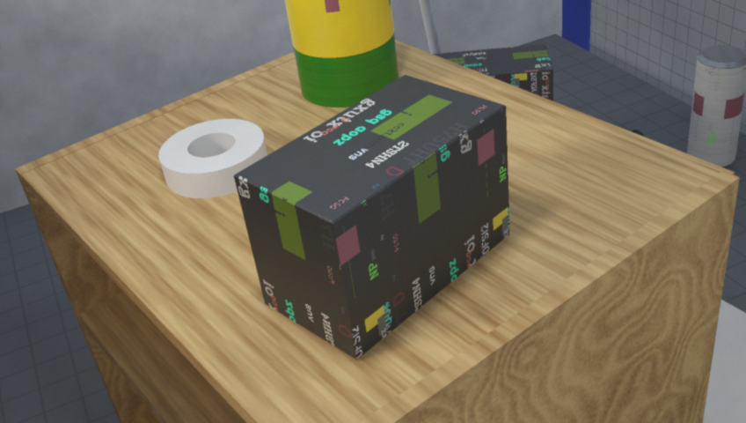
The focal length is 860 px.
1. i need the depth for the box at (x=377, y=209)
About 15.2 inches.
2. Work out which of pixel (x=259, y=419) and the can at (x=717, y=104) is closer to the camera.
Pixel (x=259, y=419).
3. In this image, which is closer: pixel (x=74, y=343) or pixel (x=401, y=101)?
Pixel (x=401, y=101).
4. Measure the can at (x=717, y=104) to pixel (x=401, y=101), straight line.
About 24.1 inches.
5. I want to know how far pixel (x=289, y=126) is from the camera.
About 24.3 inches.
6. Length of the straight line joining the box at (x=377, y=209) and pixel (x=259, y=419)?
About 4.3 inches.
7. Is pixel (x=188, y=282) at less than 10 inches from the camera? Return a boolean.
False
